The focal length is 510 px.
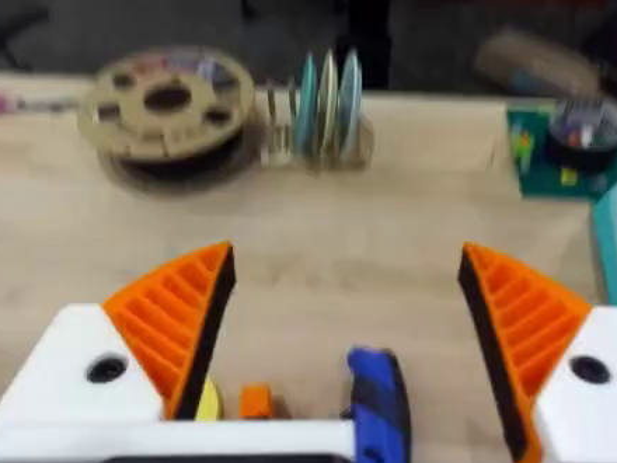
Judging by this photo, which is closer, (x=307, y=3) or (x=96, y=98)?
(x=96, y=98)

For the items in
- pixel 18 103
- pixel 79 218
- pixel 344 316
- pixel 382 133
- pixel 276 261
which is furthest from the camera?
pixel 18 103

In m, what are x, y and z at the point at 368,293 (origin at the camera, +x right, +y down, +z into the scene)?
(0.059, 0.062, 0.504)

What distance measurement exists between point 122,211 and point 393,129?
0.339m

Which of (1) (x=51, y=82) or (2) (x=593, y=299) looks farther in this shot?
(1) (x=51, y=82)

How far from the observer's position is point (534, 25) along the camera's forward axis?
2.318m

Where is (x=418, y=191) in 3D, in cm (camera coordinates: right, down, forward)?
(12.7, -4.6, 58.3)

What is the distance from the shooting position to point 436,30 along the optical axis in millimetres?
2335

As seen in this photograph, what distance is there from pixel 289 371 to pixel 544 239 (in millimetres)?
303

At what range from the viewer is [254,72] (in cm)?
224.0

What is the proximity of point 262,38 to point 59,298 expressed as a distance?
6.960 feet

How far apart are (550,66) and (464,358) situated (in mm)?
1817

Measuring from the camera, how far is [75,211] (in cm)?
58.2

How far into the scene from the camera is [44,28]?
2513mm

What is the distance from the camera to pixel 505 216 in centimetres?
55.6

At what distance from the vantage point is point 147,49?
237.7cm

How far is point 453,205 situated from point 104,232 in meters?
0.382

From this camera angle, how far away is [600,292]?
0.496m

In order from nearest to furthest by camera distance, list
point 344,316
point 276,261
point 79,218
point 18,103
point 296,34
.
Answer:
point 344,316, point 276,261, point 79,218, point 18,103, point 296,34

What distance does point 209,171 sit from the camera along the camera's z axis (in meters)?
0.606

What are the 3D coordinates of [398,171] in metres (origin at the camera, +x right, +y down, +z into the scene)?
(0.108, -0.071, 0.603)

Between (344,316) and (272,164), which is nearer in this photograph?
(344,316)

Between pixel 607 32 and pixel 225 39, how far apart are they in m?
1.632
